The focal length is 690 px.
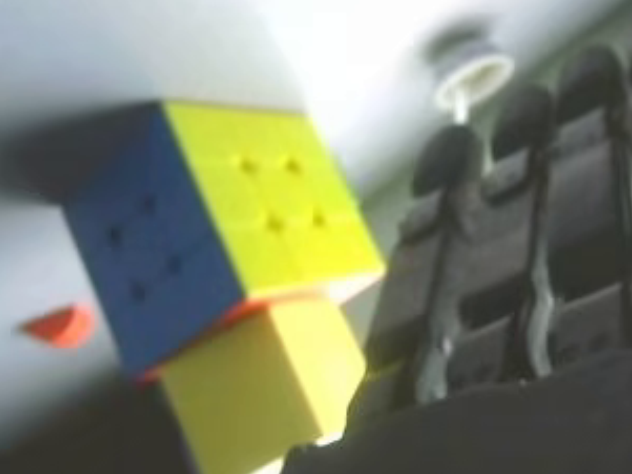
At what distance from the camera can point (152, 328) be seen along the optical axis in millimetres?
311

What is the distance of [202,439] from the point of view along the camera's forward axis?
301mm

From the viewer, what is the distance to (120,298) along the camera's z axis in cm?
32.5

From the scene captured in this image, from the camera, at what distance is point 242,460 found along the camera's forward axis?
29.2 cm

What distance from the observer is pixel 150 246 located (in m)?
0.310

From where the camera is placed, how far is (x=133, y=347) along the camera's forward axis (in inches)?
12.64

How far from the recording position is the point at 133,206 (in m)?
0.317
